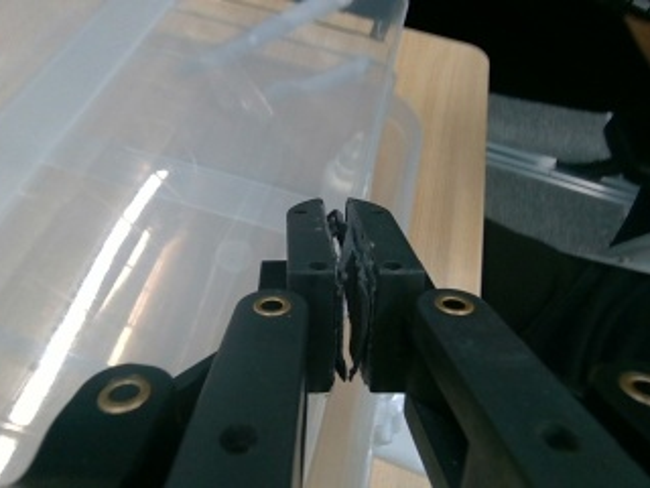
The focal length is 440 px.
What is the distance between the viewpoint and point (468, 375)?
6.1 centimetres

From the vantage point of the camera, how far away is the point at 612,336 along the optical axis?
0.310 m

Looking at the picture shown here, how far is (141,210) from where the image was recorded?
0.314 m

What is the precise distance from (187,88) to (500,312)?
0.339m

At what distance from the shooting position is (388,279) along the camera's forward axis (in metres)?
0.083

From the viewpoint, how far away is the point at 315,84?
1.366 ft

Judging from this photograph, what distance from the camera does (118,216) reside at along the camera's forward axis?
1.011ft

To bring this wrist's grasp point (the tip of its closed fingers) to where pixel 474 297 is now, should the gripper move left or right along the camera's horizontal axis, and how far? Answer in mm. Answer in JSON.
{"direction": "right", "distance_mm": 28}

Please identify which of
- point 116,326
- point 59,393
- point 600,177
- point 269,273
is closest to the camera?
point 269,273

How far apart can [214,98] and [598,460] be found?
39.3cm

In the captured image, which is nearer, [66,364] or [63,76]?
[66,364]

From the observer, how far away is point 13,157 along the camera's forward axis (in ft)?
1.058

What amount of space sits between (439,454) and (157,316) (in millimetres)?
241

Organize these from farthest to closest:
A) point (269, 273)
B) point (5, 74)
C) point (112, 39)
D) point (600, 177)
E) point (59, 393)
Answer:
1. point (600, 177)
2. point (112, 39)
3. point (5, 74)
4. point (59, 393)
5. point (269, 273)

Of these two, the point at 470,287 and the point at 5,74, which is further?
the point at 5,74

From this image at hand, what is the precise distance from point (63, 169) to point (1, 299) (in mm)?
109

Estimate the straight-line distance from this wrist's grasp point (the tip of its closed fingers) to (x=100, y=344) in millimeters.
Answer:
214

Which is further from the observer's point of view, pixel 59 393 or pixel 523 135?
pixel 523 135

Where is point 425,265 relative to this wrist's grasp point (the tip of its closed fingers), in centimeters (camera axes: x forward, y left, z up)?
(21.9, -7.4, -2.0)

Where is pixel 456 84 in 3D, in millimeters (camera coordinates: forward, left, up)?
(442, -129, 158)

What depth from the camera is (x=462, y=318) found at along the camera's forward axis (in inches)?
2.94

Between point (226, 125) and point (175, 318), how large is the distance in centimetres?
17.7

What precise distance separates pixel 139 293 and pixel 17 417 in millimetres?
93

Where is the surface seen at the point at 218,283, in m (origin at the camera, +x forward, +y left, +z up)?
(0.293, 0.072, -0.027)

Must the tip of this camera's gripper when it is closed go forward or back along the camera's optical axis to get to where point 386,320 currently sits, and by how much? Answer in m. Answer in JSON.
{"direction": "back", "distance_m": 0.023}

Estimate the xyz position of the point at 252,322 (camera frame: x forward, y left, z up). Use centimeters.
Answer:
(7.2, 1.2, -1.3)

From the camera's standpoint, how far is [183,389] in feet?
0.213
